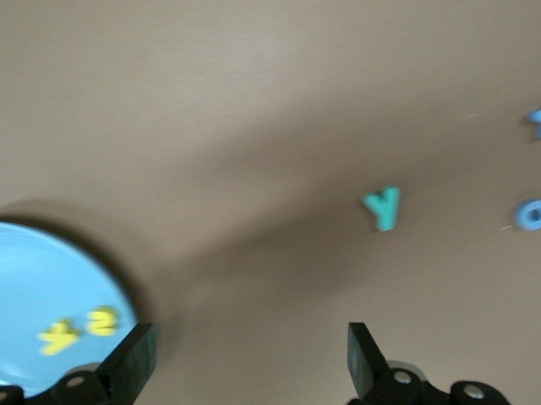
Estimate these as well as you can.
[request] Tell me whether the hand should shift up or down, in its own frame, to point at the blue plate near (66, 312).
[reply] down
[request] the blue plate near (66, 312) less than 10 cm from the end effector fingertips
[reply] no
